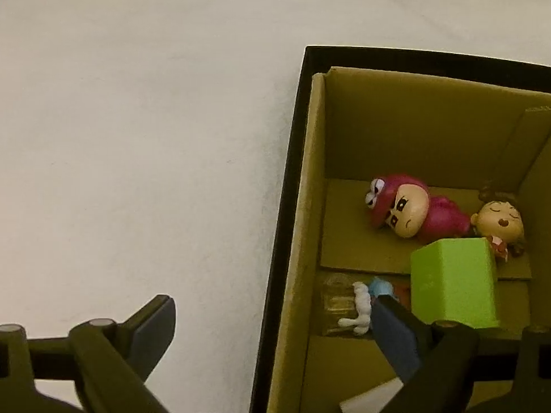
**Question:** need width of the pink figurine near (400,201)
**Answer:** 0.031m

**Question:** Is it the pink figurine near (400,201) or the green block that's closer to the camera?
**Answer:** the green block

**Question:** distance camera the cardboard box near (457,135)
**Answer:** Depth: 0.232m.

